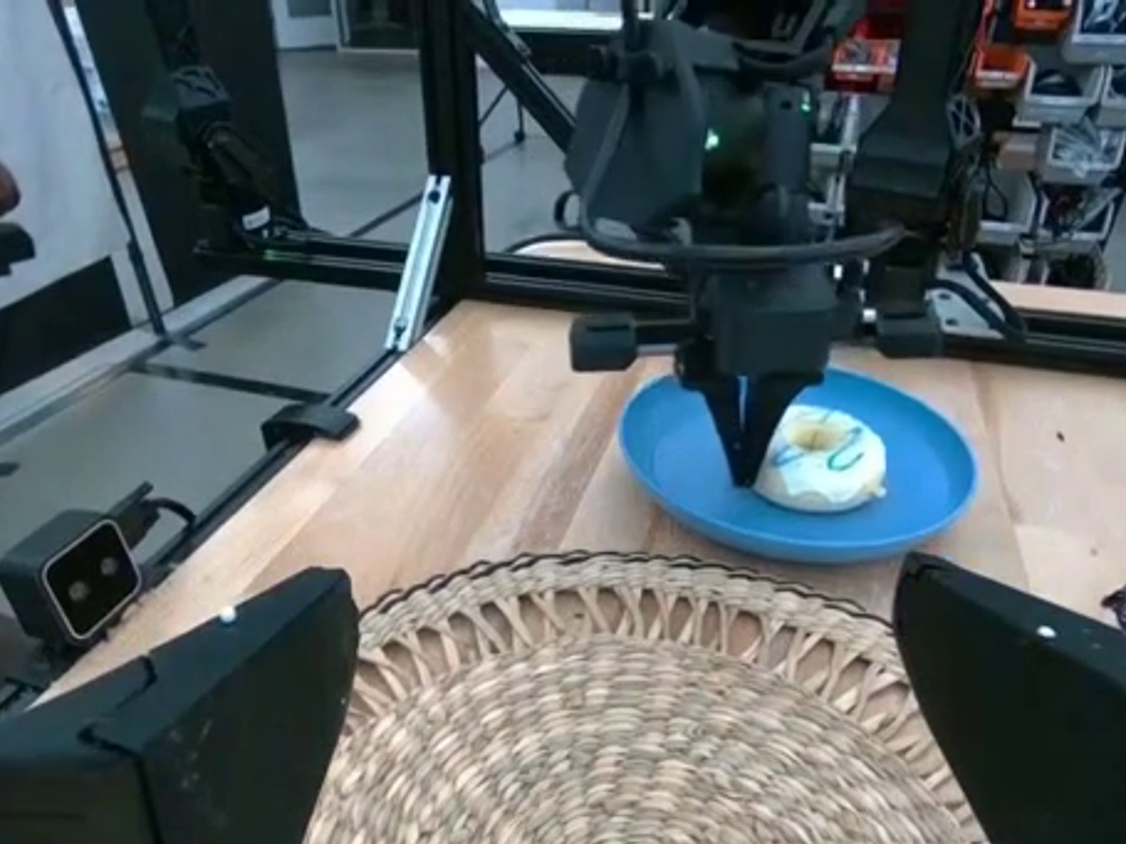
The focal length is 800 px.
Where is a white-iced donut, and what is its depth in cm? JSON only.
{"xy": [822, 473], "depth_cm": 41.3}
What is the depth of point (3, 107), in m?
2.144
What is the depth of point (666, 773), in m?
0.299
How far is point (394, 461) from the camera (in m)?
0.489
